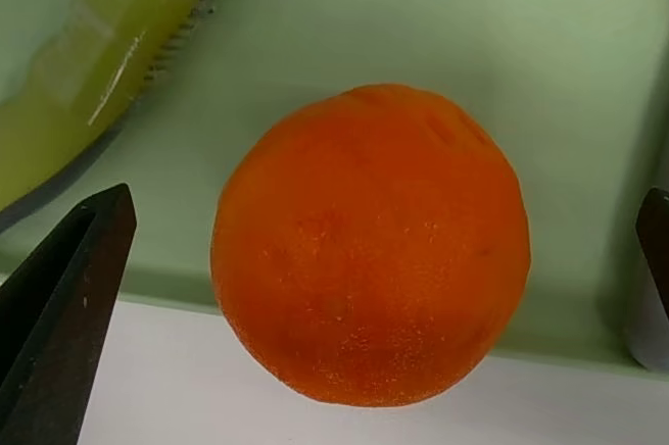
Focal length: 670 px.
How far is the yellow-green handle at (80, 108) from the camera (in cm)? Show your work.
Actual size ≈ 2.9 cm
Opposite edges: (28, 72), (114, 132)
Apparent size = sqrt((114 - 28)^2 + (132 - 72)^2) = 105 px
Depth = focal length * actual size / apparent size = 670 * 2.9 / 105 = 18.5 cm
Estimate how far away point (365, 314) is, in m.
0.131
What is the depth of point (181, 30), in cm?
17.5
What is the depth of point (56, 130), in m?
0.183
